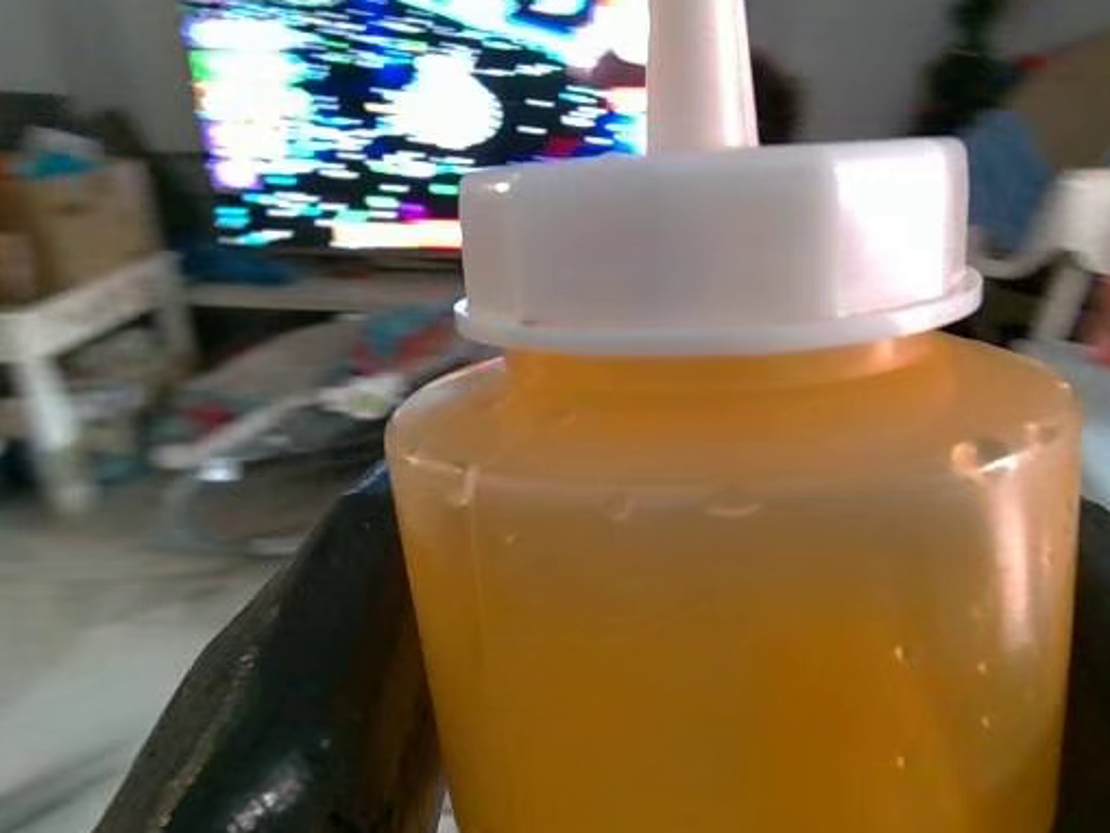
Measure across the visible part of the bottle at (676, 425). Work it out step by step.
Real size ≈ 5.0 cm
Edge pixels: (393, 425), (1078, 425)
Apparent size = 1078 − 393 = 685 px
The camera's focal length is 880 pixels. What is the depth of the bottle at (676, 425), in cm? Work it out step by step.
Depth = focal length × real size ÷ apparent size = 880 × 5.0 ÷ 685 = 6.4 cm
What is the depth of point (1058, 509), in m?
0.06
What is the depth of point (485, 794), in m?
0.07
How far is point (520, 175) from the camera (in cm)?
6.2
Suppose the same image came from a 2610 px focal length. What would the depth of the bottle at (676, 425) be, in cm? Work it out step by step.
Depth = focal length × real size ÷ apparent size = 2610 × 5.0 ÷ 685 = 19.1 cm
